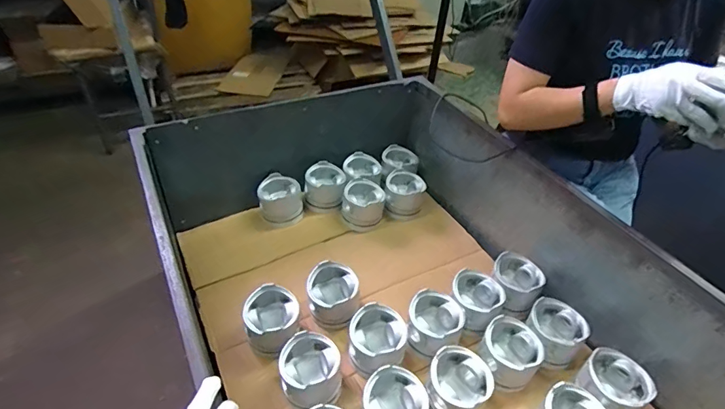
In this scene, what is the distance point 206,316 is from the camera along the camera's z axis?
2.912 feet

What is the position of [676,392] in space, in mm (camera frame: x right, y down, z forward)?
(550, 329, 754)

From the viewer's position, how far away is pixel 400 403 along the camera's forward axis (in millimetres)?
723

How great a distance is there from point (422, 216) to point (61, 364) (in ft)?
3.469

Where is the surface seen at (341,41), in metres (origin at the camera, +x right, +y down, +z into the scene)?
(-0.105, -0.828, 2.197)

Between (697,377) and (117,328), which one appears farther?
(117,328)

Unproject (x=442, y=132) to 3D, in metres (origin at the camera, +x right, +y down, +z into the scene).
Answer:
(0.197, -0.179, 1.071)

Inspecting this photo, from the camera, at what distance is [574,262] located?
0.865 m

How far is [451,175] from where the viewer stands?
113.3 centimetres

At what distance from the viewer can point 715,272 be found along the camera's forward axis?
1280mm

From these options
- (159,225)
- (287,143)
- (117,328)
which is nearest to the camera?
(159,225)

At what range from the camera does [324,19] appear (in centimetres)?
215.1

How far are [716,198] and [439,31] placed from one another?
4.201 ft

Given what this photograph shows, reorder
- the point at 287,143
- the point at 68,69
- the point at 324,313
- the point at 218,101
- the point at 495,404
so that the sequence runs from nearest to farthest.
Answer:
the point at 495,404, the point at 324,313, the point at 287,143, the point at 68,69, the point at 218,101

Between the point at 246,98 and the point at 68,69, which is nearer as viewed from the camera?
the point at 68,69

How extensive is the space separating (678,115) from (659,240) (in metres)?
0.866

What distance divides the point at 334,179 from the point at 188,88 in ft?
4.961

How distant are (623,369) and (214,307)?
79.0cm

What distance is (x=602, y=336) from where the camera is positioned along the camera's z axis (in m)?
0.834

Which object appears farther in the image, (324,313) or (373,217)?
(373,217)

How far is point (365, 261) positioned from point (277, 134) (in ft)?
1.182

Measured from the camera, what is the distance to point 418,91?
3.796ft

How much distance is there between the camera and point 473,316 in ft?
2.765
